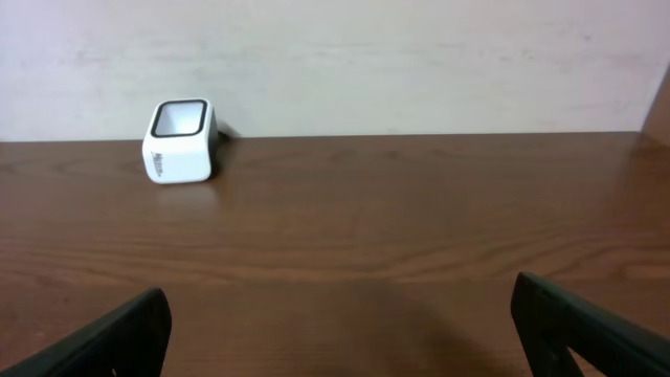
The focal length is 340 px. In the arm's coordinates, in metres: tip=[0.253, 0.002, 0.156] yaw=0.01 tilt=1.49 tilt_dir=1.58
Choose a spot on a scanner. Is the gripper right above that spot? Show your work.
Scanner: pixel (180, 141)
Spot straight below the gripper: below the image
Offset right in the image ≈ -0.208 m
Offset up in the image ≈ 0.362 m
Image right, in the arm's axes = (cos(yaw), sin(yaw)) = (cos(0.01), sin(0.01)) = (1.000, 0.010)
Image up, in the arm's axes = (-sin(yaw), cos(yaw)) = (-0.010, 1.000)
Move = offset right × image right + offset up × image up = -0.208 × (1.000, 0.010) + 0.362 × (-0.010, 1.000) = (-0.212, 0.360) m
Target = tip + move = (0.253, 0.002) + (-0.212, 0.360) = (0.041, 0.362) m
Distance to move = √((-0.212)² + 0.360²) = 0.418 m
Lined up (within 0.02 m)? 0.418 ≥ 0.02, so no
